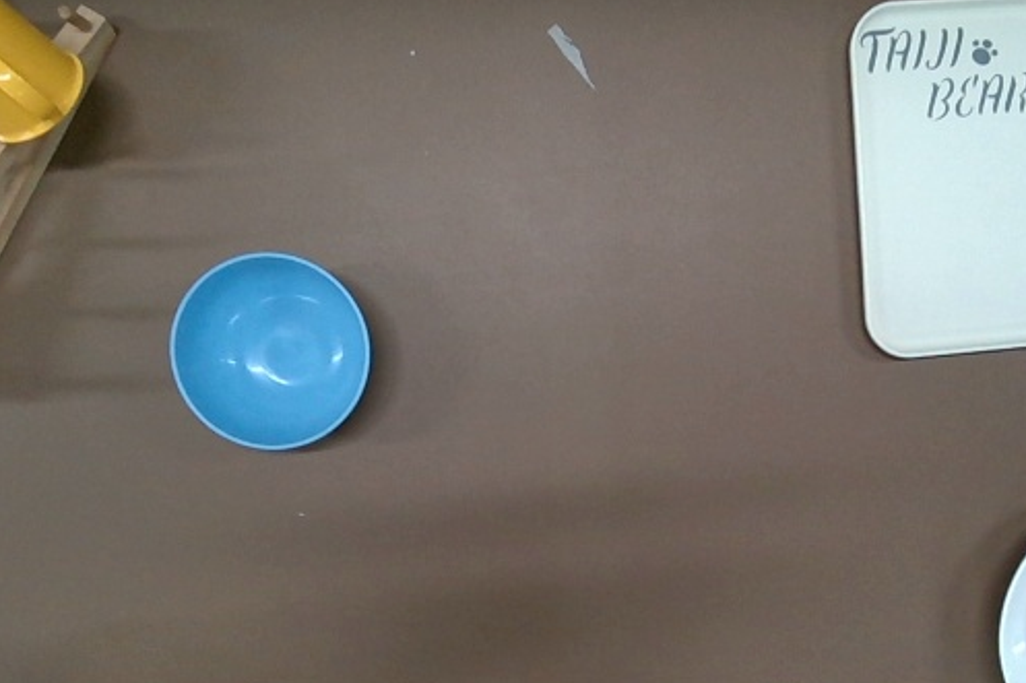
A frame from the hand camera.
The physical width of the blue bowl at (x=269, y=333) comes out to 13.4 cm.
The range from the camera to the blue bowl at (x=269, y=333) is 57.5 cm.
